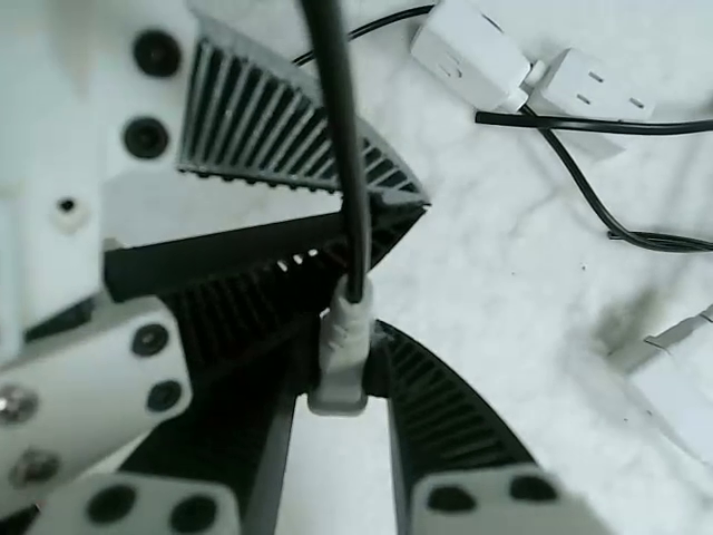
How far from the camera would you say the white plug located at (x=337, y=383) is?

4.8 inches or so.

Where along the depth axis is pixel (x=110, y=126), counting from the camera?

The camera is 2.7 inches from pixel (x=110, y=126).

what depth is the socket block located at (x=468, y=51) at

Somewhere near 8.5 inches.

